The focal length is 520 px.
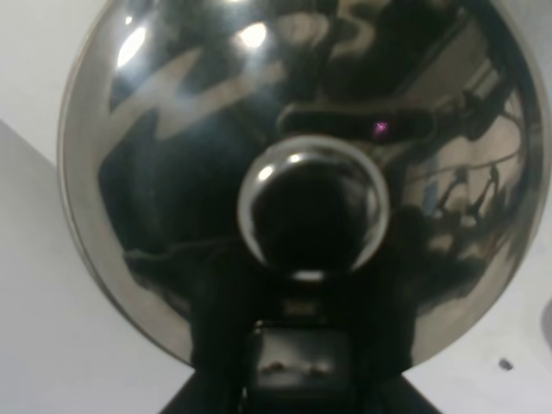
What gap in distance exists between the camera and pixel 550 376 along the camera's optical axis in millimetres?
293

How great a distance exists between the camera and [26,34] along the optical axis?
0.939 ft

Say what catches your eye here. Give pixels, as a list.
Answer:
- stainless steel teapot (259, 129)

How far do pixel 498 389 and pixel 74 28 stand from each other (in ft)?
1.05

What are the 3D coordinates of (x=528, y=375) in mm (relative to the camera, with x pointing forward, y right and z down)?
(303, 145, 97)

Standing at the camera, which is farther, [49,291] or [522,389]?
[49,291]

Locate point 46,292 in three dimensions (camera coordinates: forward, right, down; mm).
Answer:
(402, -174, 67)

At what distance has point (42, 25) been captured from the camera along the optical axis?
0.27m

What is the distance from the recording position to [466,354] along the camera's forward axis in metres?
0.32

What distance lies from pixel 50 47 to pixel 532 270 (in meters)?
0.27

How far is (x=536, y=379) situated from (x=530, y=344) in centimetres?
3.8

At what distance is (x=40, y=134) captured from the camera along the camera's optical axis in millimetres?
365

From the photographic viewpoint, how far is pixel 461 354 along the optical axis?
1.048 ft

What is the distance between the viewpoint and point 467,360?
322 millimetres

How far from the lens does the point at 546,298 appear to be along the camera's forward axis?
24.6 centimetres

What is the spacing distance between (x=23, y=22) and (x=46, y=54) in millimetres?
19
